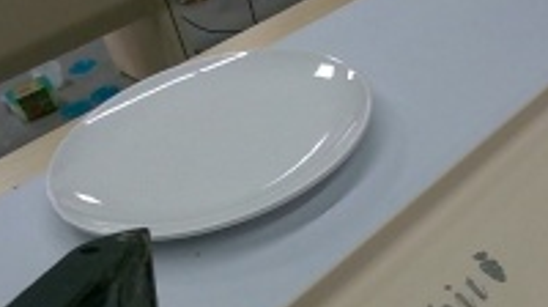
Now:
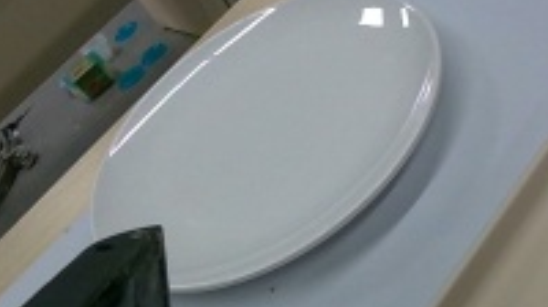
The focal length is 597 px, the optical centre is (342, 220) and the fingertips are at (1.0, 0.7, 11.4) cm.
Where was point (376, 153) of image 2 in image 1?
[306, 166]
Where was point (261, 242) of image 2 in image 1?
[195, 217]
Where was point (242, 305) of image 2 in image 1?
[169, 263]
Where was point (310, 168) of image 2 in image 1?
[250, 170]
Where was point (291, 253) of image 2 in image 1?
[217, 224]
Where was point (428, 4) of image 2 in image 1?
[368, 74]
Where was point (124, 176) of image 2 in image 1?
[83, 153]
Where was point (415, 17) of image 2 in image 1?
[357, 77]
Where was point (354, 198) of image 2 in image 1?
[282, 191]
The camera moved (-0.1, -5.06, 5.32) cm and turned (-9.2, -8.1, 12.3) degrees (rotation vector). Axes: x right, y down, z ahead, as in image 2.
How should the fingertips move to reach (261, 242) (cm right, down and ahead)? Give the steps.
Match in image 1: (195, 217)
Lens distortion: small
With the camera's turn undone = (195, 217) rotated by (9.2, 8.1, -12.3) degrees = (273, 144)
Parallax in y = 144 − 242 = -98 px
Pixels from centre = 144 − 220 = -76 px
Depth = (focal length × move down − pixels from centre × move ahead) / parallax = (597 × (-5.06) − (-76) × 5.32) / (-98) = (-3020.82 − (-404.32)) / (-98) = -2616.5 / (-98) = 26.7 cm
Right of the camera = (x − centre x) × depth / focal length = (261 − 342) × 26.7 / 597 = -3.6 cm
Down from the camera = (y − centre y) × depth / focal length = (242 − 220) × 26.7 / 597 = 1.0 cm
Offset = (right, down, depth) − fingertips = (-3.6, 1.0, 26.7) − (1.0, 0.7, 11.4) = (-4.6, 0.3, 15.3) cm
Between the fingers? no
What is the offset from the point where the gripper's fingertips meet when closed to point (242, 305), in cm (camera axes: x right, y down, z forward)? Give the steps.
Match in image 1: (169, 263)
Lens distortion: small
With the camera's turn undone = (169, 263) rotated by (9.2, 8.1, -12.3) degrees = (260, 194)
Parallax in y = 194 − 305 = -111 px
Pixels from centre = 194 − 220 = -26 px
Depth = (focal length × move down − pixels from centre × move ahead) / parallax = (597 × (-5.06) − (-26) × 5.32) / (-111) = (-3020.82 − (-138.32)) / (-111) = -2882.5 / (-111) = 26.0 cm
Right of the camera = (x − centre x) × depth / focal length = (242 − 342) × 26.0 / 597 = -4.4 cm
Down from the camera = (y − centre y) × depth / focal length = (305 − 220) × 26.0 / 597 = 3.7 cm
Offset = (right, down, depth) − fingertips = (-4.4, 3.7, 26.0) − (1.0, 0.7, 11.4) = (-5.4, 3.0, 14.6) cm
Between the fingers? no
